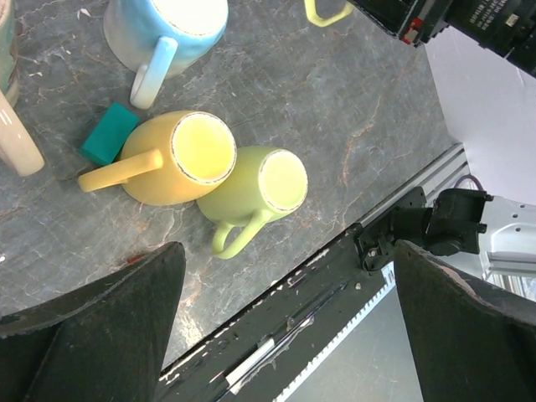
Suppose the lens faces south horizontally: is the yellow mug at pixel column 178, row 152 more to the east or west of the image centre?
East
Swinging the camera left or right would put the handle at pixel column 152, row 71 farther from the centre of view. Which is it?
Right
